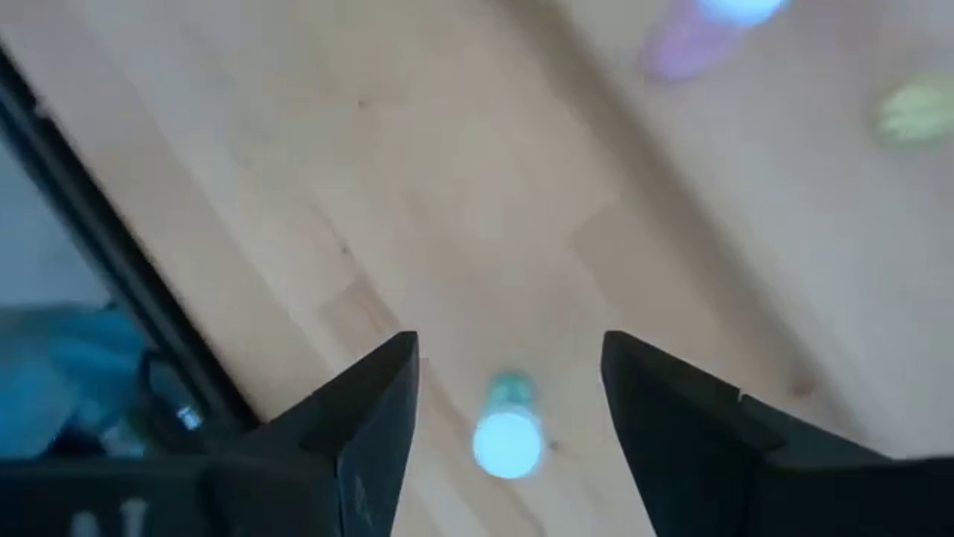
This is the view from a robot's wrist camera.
Input: To close the horizontal gap between the bottle at pixel column 704, row 27 and the gripper by moving only the bottle at pixel column 704, row 27, should it be shifted left or right?
Output: Left.
Input: If this picture were rotated 90 degrees clockwise, which of the bottle at pixel column 704, row 27 or the white cap at pixel column 509, row 433 would be further left?
Output: The white cap.
Input: Suppose the picture is spun 180°: on which side of the white cap at pixel column 509, row 433 does the bottle at pixel column 704, row 27 land, left or right?
Output: Left.
Input: If the photo were rotated 90 degrees clockwise, which would be further right: the white cap at pixel column 509, row 433 or the bottle at pixel column 704, row 27?
Output: The bottle.
